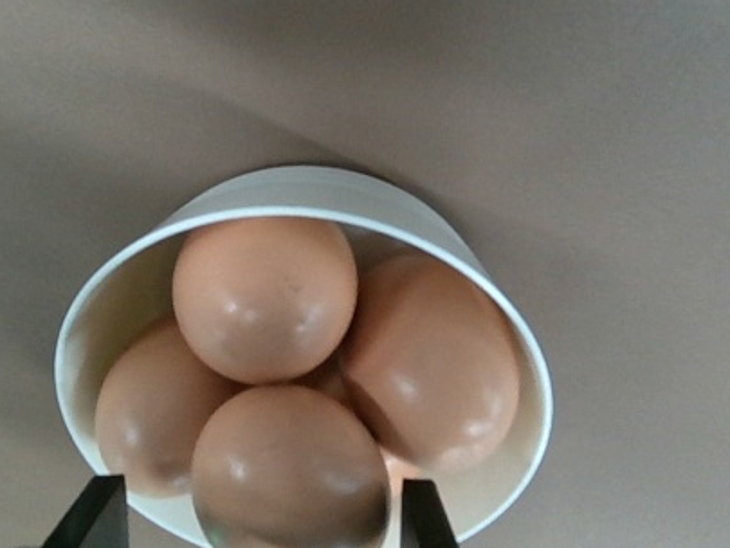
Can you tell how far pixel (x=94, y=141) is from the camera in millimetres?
178
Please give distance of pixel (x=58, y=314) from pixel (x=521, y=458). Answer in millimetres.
143
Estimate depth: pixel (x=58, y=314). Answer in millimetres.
212
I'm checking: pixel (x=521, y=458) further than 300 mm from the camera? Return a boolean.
false
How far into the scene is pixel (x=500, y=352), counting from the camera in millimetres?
158
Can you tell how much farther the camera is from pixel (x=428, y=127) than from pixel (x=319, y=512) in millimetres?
36
